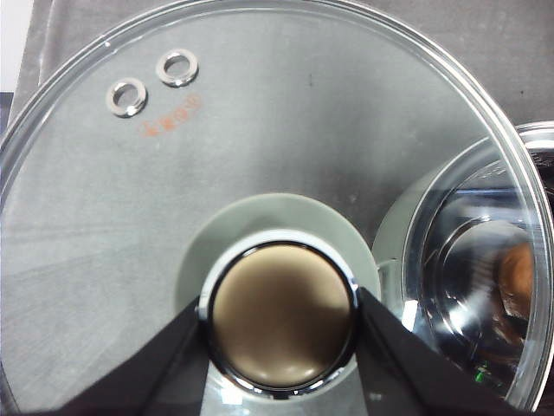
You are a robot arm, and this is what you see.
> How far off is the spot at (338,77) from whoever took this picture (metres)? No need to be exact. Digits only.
0.47
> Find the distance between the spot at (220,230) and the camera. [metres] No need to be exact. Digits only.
0.13
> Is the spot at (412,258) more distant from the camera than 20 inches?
No.
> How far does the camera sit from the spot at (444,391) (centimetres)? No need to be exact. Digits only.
7
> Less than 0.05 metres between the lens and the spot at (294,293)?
No.
